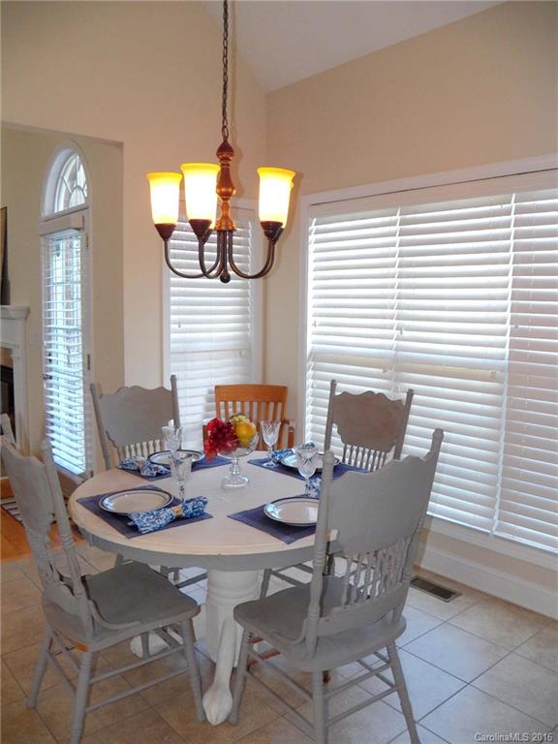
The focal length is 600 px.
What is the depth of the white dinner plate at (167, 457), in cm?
281.2
